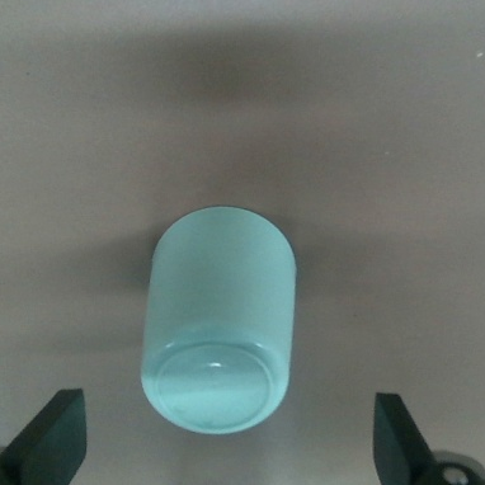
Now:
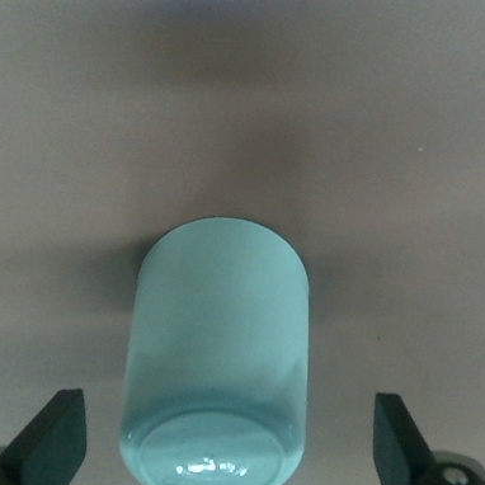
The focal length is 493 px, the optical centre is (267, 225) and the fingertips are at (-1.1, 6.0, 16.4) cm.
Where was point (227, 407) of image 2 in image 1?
[227, 342]
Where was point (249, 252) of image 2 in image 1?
[245, 233]
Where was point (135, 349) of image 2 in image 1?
[151, 310]
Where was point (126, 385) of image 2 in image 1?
[144, 339]
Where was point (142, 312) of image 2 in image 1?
[157, 283]
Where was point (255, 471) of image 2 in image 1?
[248, 399]
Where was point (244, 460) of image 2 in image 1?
[239, 389]
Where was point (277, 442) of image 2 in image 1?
[266, 370]
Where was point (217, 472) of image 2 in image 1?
[218, 401]
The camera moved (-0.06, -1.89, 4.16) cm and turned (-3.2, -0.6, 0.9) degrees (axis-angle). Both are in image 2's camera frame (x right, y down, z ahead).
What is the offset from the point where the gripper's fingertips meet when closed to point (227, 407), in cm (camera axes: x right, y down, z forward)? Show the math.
In image 1: (227, 342)
Lens distortion: small
With the camera's turn undone = (227, 342) rotated by (3.2, 0.6, -0.9) degrees = (234, 314)
Parallax in y = 314 - 407 = -93 px
Pixels from centre = 314 - 225 = 89 px
Depth = (focal length * move down - pixels from centre * move ahead) / parallax = (493 * (-1.89) - 89 * 4.16) / (-93) = (-931.77 - 370.24) / (-93) = -1302.01 / (-93) = 14.0 cm
Right of the camera = (x - centre x) * depth / focal length = (227 - 267) * 14.0 / 493 = -1.1 cm
Down from the camera = (y - centre y) * depth / focal length = (407 - 225) * 14.0 / 493 = 5.2 cm
From the fingertips = (right, down, depth) - fingertips = (-1.1, 5.2, 14.0) - (-1.1, 6.0, 16.4) = (0.0, -0.8, -2.4) cm
Between the fingers? maybe
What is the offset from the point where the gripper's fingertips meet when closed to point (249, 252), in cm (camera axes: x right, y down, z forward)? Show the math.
In image 1: (245, 233)
Lens distortion: small
With the camera's turn undone = (245, 233) rotated by (3.2, 0.6, -0.9) degrees = (250, 206)
Parallax in y = 206 - 252 = -46 px
Pixels from centre = 206 - 225 = -19 px
Depth = (focal length * move down - pixels from centre * move ahead) / parallax = (493 * (-1.89) - (-19) * 4.16) / (-46) = (-931.77 - (-79.04)) / (-46) = -852.73 / (-46) = 18.5 cm
Right of the camera = (x - centre x) * depth / focal length = (249 - 267) * 18.5 / 493 = -0.7 cm
Down from the camera = (y - centre y) * depth / focal length = (252 - 225) * 18.5 / 493 = 1.0 cm
From the fingertips = (right, down, depth) - fingertips = (-0.7, 1.0, 18.5) - (-1.1, 6.0, 16.4) = (0.4, -5.0, 2.1) cm
Between the fingers? no
